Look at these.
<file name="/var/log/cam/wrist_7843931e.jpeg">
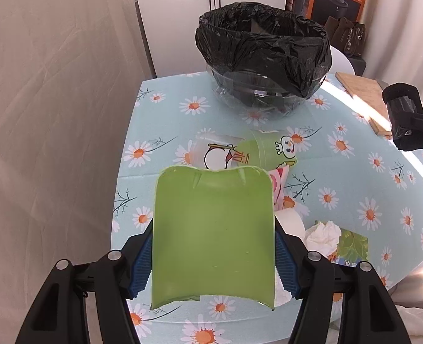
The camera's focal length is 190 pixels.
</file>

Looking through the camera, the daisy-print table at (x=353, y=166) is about 301 millimetres away.
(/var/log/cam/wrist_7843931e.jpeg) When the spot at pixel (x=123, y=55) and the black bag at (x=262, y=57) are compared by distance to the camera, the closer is the black bag at (x=262, y=57).
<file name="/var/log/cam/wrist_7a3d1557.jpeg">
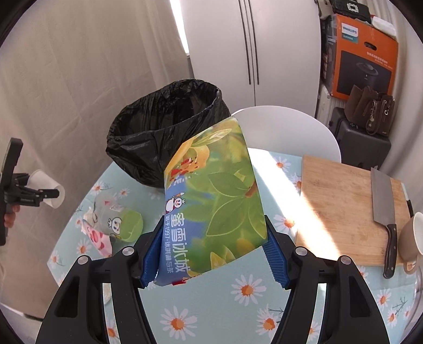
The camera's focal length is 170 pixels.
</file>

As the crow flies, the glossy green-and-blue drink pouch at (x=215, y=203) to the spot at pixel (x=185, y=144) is 61 millimetres.
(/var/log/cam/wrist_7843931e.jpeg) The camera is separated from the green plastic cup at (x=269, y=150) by 244 millimetres.
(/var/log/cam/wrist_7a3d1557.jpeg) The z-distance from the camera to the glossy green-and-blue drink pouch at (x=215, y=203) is 96 millimetres.
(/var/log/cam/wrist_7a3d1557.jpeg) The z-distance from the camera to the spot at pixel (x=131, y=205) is 375 millimetres.
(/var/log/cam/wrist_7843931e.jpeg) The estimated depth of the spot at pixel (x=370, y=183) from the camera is 281 millimetres.
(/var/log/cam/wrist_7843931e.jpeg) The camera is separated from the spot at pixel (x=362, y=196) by 271 millimetres.
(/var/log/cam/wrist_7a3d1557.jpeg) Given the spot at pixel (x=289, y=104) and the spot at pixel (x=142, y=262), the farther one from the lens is the spot at pixel (x=289, y=104).
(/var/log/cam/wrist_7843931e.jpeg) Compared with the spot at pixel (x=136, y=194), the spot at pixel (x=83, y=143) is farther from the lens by 183 millimetres.
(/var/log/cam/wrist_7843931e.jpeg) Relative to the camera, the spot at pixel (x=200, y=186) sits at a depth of 110 millimetres.
